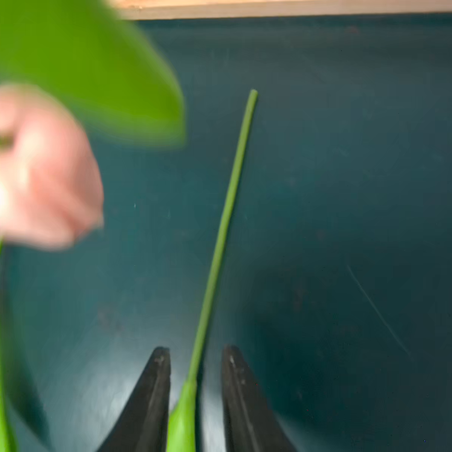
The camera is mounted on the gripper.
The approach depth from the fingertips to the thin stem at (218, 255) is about 63 millimetres.
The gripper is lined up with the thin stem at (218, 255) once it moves 16 millimetres right and 4 millimetres up.
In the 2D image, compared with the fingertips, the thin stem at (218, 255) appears higher.
